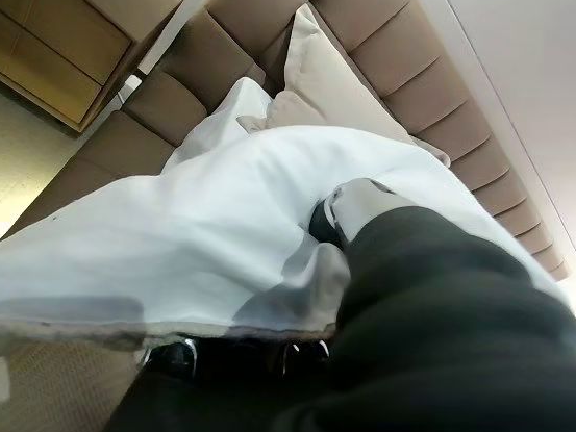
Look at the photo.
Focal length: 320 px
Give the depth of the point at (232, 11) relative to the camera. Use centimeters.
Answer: about 86.4 cm
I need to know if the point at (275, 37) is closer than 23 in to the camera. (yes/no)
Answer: no
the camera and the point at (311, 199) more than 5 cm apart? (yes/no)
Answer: yes
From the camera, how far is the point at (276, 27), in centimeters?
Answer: about 89.1 cm
